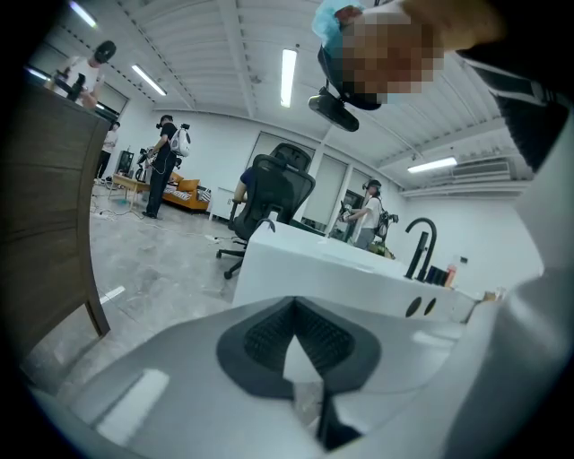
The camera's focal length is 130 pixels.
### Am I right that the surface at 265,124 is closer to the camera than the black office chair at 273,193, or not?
no

